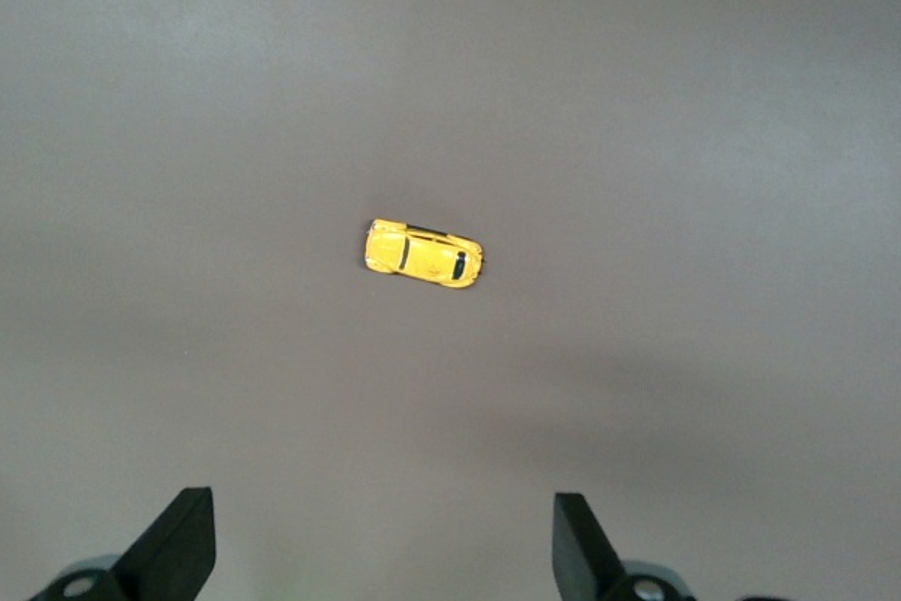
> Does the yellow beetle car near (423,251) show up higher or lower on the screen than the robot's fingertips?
In the picture, the yellow beetle car near (423,251) appears higher than the robot's fingertips.
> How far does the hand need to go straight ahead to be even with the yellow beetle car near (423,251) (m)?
Roughly 0.352 m.
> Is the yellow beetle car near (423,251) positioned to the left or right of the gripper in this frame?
From what I can see, right.
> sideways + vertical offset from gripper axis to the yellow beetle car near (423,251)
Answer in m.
It's 0.012 m right and 0.056 m up.
